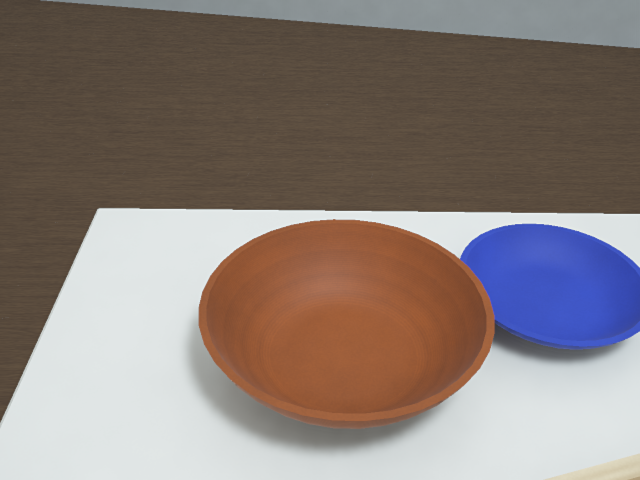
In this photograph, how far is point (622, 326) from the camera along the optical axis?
28.9 cm

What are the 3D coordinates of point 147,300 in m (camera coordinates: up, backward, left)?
(-0.027, -0.312, 0.078)

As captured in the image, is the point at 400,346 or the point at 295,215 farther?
the point at 295,215

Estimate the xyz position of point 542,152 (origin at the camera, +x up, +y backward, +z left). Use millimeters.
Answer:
(217, -1705, -552)

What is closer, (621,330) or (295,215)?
(621,330)

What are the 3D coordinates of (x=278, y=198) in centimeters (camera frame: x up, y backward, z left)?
(9.2, -152.1, 9.2)

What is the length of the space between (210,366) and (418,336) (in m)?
0.087

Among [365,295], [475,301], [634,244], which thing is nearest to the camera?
[475,301]

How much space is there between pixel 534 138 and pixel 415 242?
1.570 metres

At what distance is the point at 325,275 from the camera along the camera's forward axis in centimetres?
30.9

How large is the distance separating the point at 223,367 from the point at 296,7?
234.1cm

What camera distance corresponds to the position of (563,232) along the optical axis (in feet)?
1.088

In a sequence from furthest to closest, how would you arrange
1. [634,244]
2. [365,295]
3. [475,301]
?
[634,244] > [365,295] > [475,301]

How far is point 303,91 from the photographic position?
1969mm

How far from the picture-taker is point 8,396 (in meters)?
1.063

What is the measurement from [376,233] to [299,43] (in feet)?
6.776

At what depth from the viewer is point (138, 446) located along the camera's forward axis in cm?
24.9

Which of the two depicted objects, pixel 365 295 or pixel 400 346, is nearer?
pixel 400 346

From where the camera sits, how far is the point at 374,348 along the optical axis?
0.285 meters

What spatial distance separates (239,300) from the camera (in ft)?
0.938

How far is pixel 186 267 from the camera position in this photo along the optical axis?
0.332 m

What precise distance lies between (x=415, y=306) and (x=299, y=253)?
0.056 metres

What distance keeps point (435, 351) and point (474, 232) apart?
0.101m
